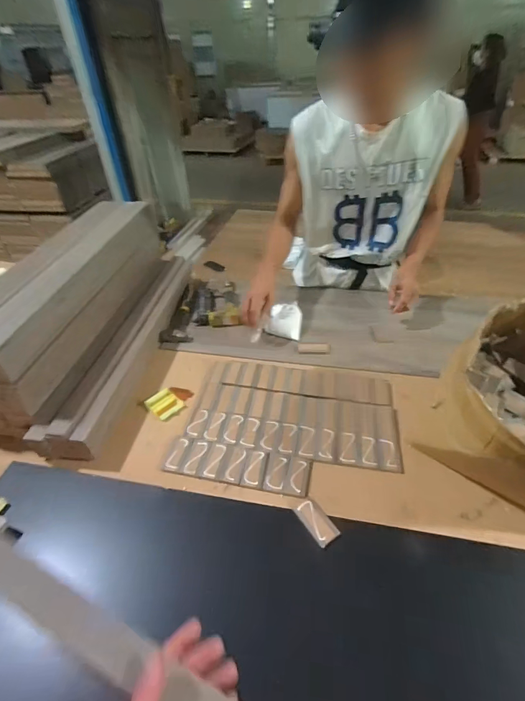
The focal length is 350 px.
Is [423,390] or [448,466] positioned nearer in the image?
[448,466]

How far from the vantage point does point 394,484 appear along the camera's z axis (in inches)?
25.88

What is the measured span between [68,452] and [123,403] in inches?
5.95

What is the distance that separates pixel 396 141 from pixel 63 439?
978mm

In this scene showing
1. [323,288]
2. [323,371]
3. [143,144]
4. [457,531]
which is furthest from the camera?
[143,144]

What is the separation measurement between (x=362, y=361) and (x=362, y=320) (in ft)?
0.507

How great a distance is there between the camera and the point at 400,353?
3.001ft

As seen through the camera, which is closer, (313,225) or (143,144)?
(313,225)

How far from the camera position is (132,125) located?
2026 millimetres

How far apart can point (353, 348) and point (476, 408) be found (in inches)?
16.64

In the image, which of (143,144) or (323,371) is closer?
(323,371)

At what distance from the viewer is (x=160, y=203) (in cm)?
248.7

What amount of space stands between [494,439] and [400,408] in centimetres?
27.0

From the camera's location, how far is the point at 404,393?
0.811 m

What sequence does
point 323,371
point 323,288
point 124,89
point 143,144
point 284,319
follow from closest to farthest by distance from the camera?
point 323,371, point 284,319, point 323,288, point 124,89, point 143,144

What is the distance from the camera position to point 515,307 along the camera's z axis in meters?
0.678

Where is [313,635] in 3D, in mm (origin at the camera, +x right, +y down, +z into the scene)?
(78, 439, 542)

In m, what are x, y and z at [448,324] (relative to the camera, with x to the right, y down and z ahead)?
(0.534, -0.074, 1.014)

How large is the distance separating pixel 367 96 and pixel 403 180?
20.7 cm

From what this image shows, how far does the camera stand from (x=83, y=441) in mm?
687

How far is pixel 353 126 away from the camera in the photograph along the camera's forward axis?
32.89 inches

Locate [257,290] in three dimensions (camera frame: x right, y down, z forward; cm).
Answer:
(-1.2, -15.2, 89.5)

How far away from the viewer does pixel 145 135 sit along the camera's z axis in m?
2.178
